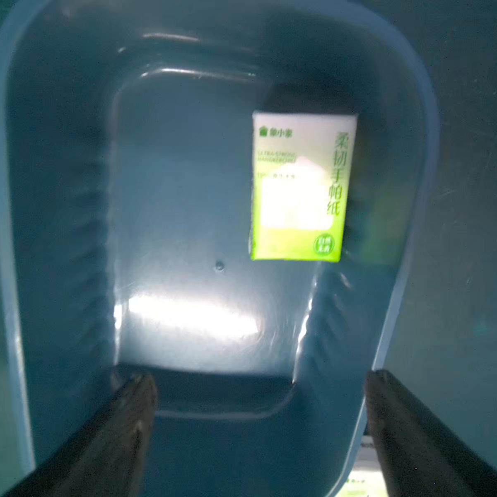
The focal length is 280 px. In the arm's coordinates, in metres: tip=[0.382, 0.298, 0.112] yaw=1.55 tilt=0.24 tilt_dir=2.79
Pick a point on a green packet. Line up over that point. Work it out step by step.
Green packet: at (302, 145)
Where the gripper would land: (244, 281)
Error right in the picture ≈ 0.028 m
Error up in the picture ≈ 0.080 m
Picture right, in the arm's axes = (cos(yaw), sin(yaw)) = (cos(1.55), sin(1.55)) = (0.021, 1.000)
Picture up, in the arm's axes = (-sin(yaw), cos(yaw)) = (-1.000, 0.021)
Move = error right · picture right + error up · picture up = 0.028 · (0.021, 1.000) + 0.080 · (-1.000, 0.021) = (-0.079, 0.030) m
New position = tip + move = (0.382, 0.298) + (-0.079, 0.030) = (0.303, 0.328) m
Length of the move = √((-0.079)² + 0.030²) = 0.085 m
Lined up to begin with (within 0.02 m)? 0.085 ≥ 0.02, so no
